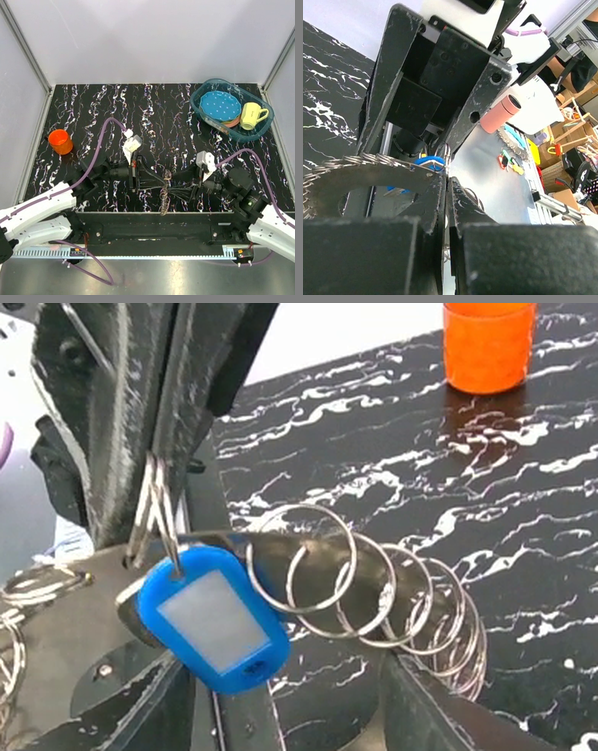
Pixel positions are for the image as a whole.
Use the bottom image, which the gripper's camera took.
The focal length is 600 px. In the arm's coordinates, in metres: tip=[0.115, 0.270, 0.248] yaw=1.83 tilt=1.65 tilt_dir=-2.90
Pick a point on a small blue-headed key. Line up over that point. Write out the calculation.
Small blue-headed key: pixel (209, 618)
Where the gripper would land: (286, 659)
Error right in the image ≈ -0.009 m
Error up in the image ≈ -0.014 m, ignoring height (the point only appears above the landing spot because of the viewpoint)
Image right, in the arm's axes = (cos(yaw), sin(yaw)) = (cos(1.83), sin(1.83)) = (-0.256, 0.967)
Image up, in the arm's axes = (-sin(yaw), cos(yaw)) = (-0.967, -0.256)
Move = error right × image right + error up × image up = -0.009 × (-0.256, 0.967) + (-0.014) × (-0.967, -0.256) = (0.016, -0.005) m
Goal = tip + move = (0.115, 0.270) + (0.016, -0.005) = (0.131, 0.265) m
Distance to move = √(0.016² + (-0.005)²) = 0.017 m
Lined up before the move (within 0.02 m)? 0.017 < 0.02, so yes
